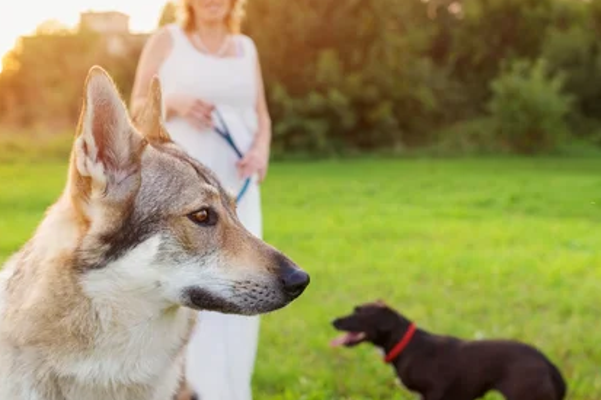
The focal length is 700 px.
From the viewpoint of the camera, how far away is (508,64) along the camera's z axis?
29.6 m

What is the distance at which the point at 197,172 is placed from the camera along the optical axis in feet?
8.38

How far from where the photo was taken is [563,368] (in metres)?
4.84

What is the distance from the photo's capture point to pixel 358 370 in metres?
4.87

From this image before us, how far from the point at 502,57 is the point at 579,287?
85.1ft

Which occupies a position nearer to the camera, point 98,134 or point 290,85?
point 98,134

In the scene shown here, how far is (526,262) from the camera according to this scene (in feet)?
26.2

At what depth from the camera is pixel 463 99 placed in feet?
98.6

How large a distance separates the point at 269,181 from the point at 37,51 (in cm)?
1399

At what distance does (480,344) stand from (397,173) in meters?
14.6

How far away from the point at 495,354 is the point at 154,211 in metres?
2.15

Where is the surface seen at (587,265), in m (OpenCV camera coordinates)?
(3.29, 0.75, 7.93)

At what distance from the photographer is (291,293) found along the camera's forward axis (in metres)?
2.47

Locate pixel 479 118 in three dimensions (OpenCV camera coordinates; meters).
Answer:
(7.20, -3.28, 27.99)

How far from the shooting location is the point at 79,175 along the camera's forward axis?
234cm

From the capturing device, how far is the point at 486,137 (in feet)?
82.8

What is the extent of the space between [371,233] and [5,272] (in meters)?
7.67

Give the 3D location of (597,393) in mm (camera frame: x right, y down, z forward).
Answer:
(1860, 1213, 4342)

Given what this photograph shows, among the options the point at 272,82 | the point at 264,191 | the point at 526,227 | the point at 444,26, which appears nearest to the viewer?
the point at 526,227

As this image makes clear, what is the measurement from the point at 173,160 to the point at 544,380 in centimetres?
222

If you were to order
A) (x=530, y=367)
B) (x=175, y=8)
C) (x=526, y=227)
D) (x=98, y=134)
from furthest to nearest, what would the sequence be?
(x=526, y=227), (x=175, y=8), (x=530, y=367), (x=98, y=134)

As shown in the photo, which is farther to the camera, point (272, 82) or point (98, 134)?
point (272, 82)

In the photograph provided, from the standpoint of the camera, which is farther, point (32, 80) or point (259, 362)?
point (32, 80)
